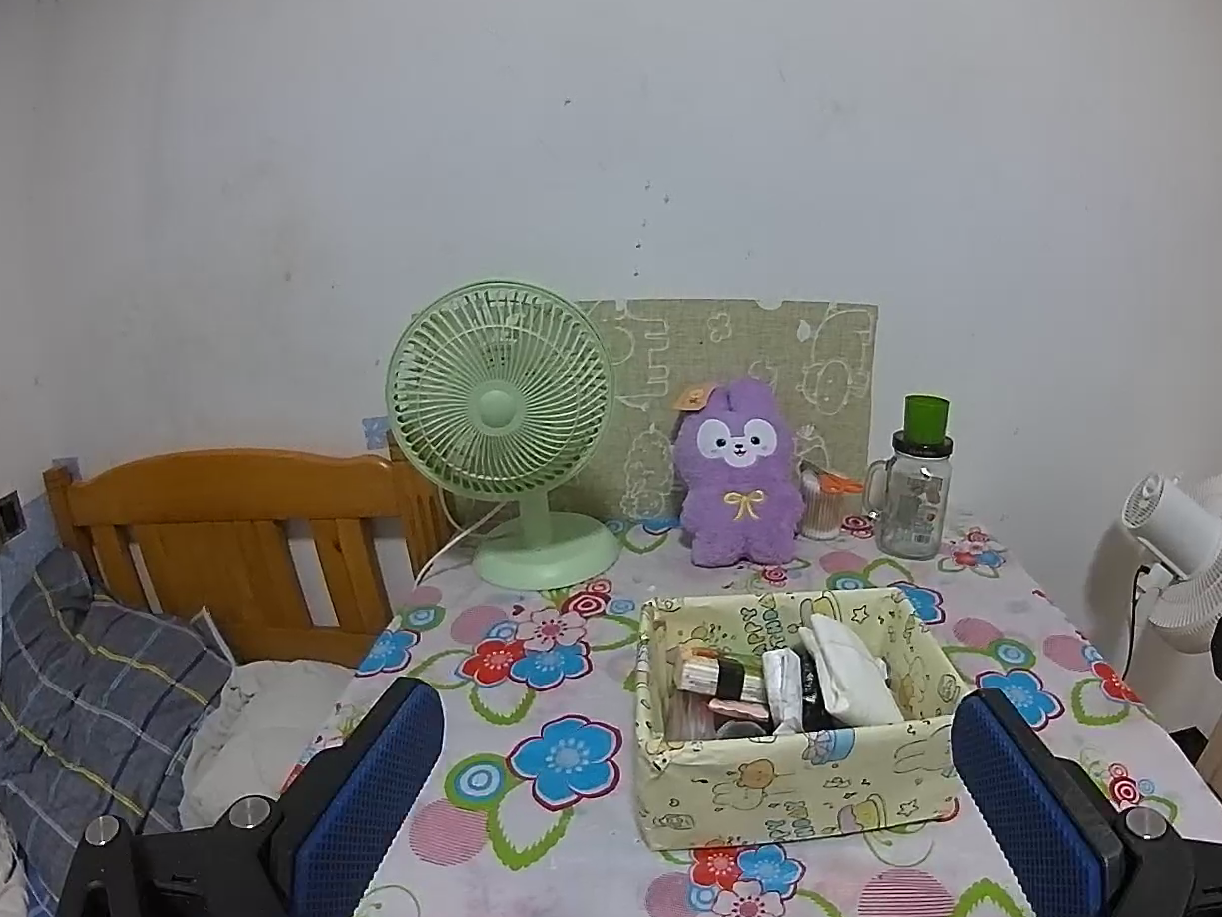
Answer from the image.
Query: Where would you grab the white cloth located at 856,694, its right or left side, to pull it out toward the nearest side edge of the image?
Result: right
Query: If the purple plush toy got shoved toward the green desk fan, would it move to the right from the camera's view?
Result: no
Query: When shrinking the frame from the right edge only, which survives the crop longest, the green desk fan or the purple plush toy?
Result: the green desk fan
